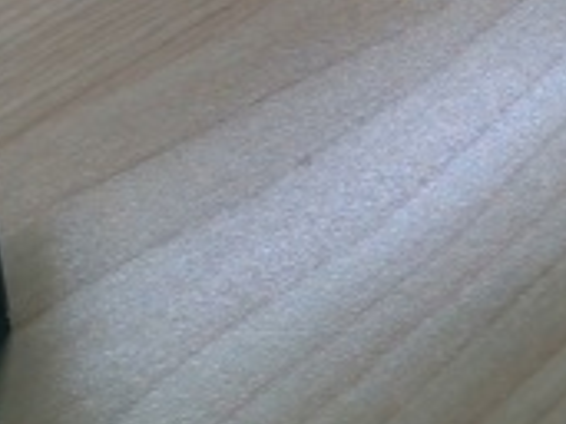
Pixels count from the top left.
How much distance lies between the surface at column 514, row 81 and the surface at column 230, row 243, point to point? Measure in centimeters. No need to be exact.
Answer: 5 cm.
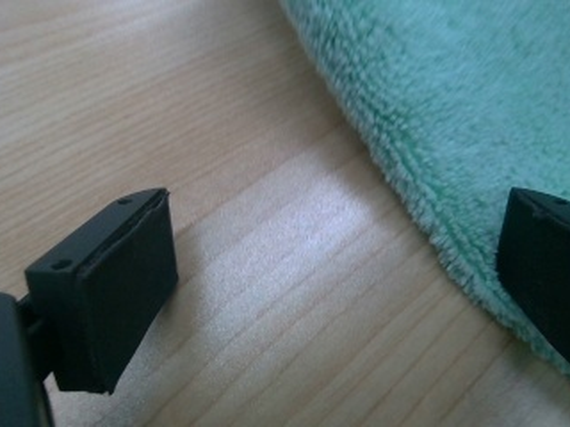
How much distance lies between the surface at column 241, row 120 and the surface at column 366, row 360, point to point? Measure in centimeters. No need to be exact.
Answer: 8 cm.
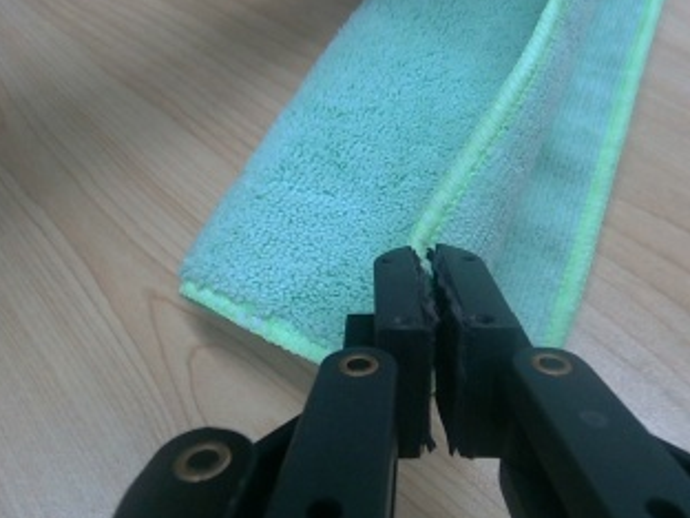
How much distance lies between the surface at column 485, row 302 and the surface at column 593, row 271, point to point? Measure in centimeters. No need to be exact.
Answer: 9 cm.
